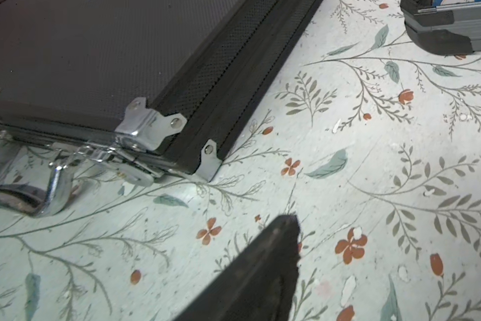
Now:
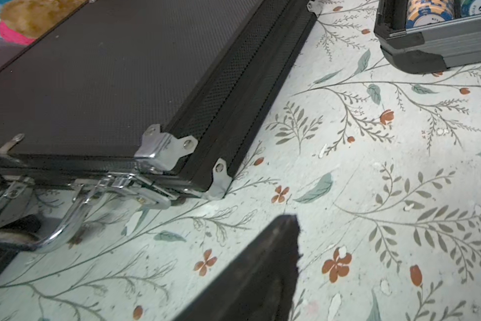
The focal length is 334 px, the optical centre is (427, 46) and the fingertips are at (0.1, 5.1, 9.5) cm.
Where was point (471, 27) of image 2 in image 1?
out of view
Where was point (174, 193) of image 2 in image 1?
[158, 171]
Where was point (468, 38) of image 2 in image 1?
out of view
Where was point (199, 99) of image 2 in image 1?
[191, 74]
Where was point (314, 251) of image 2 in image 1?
[327, 229]
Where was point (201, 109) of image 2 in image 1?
[193, 85]
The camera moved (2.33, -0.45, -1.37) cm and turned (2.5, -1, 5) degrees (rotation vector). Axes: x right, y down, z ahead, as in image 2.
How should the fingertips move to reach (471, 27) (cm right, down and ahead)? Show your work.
Match in image 1: out of view, so can't triangulate
Depth ≈ 23.2 cm
Right of the camera = (x − centre x) × depth ÷ focal length = (471 − 427) × 23.2 ÷ 334 = 3.1 cm
Down from the camera = (y − centre y) × depth ÷ focal length = (27 − 46) × 23.2 ÷ 334 = -1.3 cm
Offset = (right, down, depth) − fingertips = (3.1, -1.3, 23.2) − (0.1, 5.1, 9.5) = (3.0, -6.4, 13.7) cm
Between the fingers? no
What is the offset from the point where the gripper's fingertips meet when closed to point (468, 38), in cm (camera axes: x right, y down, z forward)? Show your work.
Match in image 1: out of view, so can't triangulate
Depth ≈ 23.9 cm
Right of the camera = (x − centre x) × depth ÷ focal length = (468 − 427) × 23.9 ÷ 334 = 2.9 cm
Down from the camera = (y − centre y) × depth ÷ focal length = (38 − 46) × 23.9 ÷ 334 = -0.6 cm
Offset = (right, down, depth) − fingertips = (2.9, -0.6, 23.9) − (0.1, 5.1, 9.5) = (2.8, -5.7, 14.4) cm
Between the fingers? no
